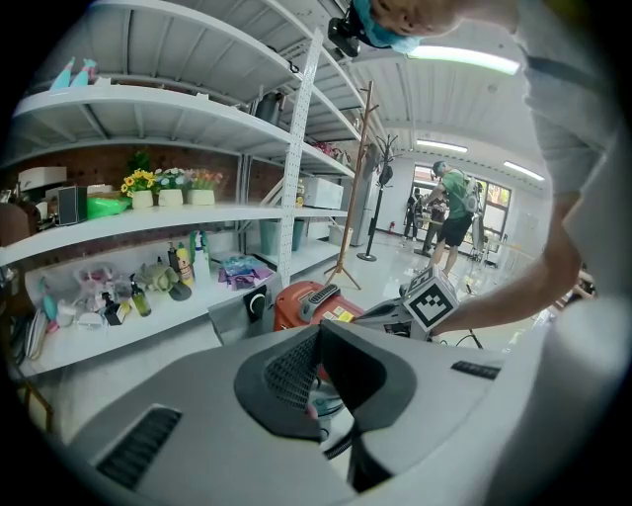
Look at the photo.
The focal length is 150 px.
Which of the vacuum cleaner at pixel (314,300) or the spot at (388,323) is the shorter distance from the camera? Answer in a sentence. Between the vacuum cleaner at pixel (314,300) and the spot at (388,323), the lens is nearest to the spot at (388,323).
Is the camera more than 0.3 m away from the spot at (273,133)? yes
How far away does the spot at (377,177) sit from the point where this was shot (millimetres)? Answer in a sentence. In this image, the depth of the spot at (377,177) is roughly 2377 mm.
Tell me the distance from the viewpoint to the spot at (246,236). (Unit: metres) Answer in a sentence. Measured from the camera, the spot at (246,236) is 1.273 m away.
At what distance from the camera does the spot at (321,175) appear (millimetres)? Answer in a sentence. The camera is separated from the spot at (321,175) by 1724 mm.
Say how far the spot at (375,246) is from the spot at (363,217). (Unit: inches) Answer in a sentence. The distance separating the spot at (375,246) and the spot at (363,217) is roughly 31.4 in.
